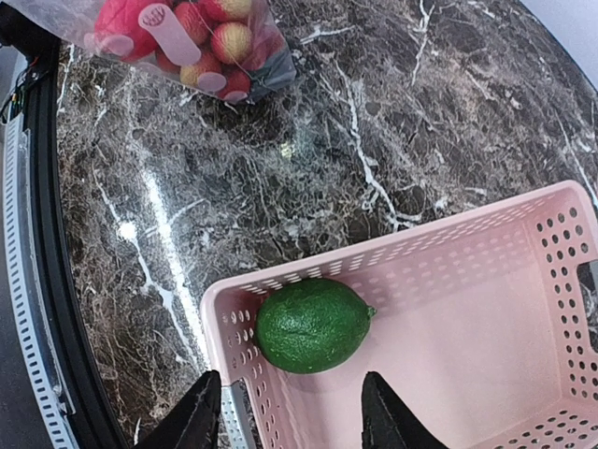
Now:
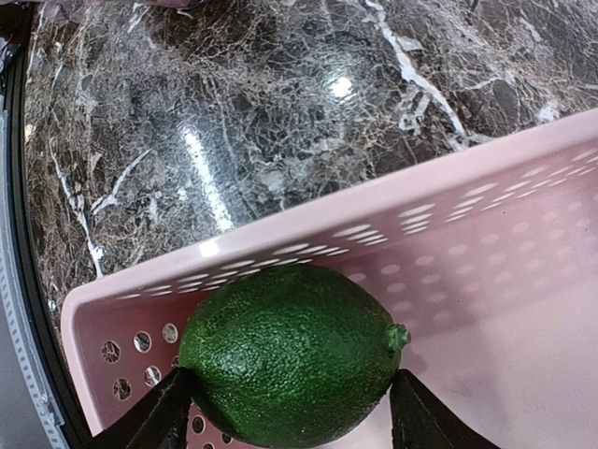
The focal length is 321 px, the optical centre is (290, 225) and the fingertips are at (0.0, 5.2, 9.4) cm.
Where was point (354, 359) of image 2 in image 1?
[356, 317]
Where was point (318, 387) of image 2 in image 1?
[342, 328]
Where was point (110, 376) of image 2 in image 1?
[226, 333]
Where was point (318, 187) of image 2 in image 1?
[317, 235]
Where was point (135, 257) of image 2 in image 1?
[187, 269]
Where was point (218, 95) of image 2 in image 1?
[257, 174]
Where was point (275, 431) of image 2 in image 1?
[319, 352]
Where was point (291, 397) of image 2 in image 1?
[332, 332]
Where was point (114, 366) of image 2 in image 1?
[226, 328]
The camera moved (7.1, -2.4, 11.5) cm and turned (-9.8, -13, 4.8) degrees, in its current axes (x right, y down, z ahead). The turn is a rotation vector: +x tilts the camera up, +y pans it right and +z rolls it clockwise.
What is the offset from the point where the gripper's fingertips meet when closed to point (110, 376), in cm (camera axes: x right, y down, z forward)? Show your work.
Match in image 1: (226, 333)
Lens distortion: too large to triangulate
Depth by eye ≈ 9.2 cm
Right of the camera ≈ -6.3 cm
Down from the camera ≈ 5.3 cm
From the fingertips = (right, down, depth) - fingertips = (-6.3, 5.3, 9.2) - (0.0, 5.2, 9.4) = (-6.3, 0.1, -0.2) cm
Between the fingers? no
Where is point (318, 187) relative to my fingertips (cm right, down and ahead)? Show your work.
Match in image 1: (317, 235)
Lens distortion: small
Without the rotation = (317, 235) rotated by (9.8, 13, -4.8) degrees = (392, 173)
Shift in x = 392 - 318 = 74 px
Pixels from centre = 392 - 290 = 102 px
Depth = (focal length × move right - pixels from centre × move ahead) / shift = (321 × 7.1 - 102 × 11.5) / 74 = (2279.1 - 1173) / 74 = 1106.1 / 74 = 14.9 cm
Right of the camera = (x - centre x) × depth / focal length = (318 - 290) × 14.9 / 321 = 1.3 cm
Down from the camera = (y - centre y) × depth / focal length = (187 - 225) × 14.9 / 321 = -1.8 cm
From the fingertips = (right, down, depth) - fingertips = (1.3, -1.8, 14.9) - (0.0, 5.2, 9.4) = (1.3, -7.0, 5.5) cm
Between the fingers? no
